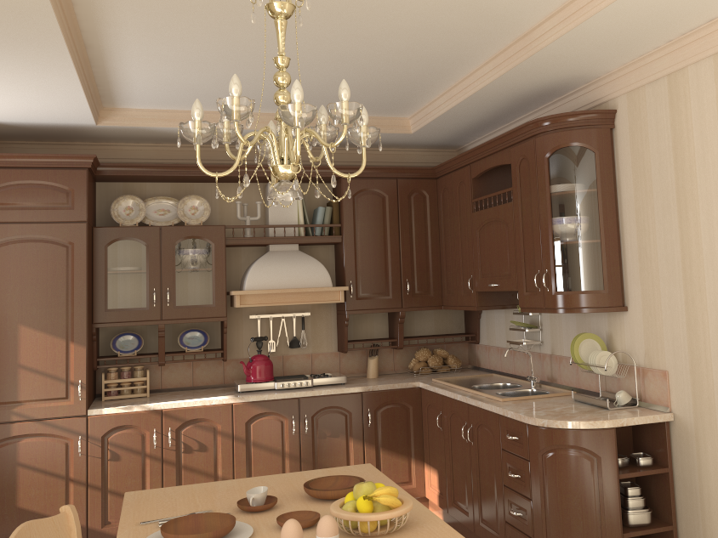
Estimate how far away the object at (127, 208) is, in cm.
488.3
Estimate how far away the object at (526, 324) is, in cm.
467.1
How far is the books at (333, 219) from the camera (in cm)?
537.4
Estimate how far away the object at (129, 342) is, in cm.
484.9
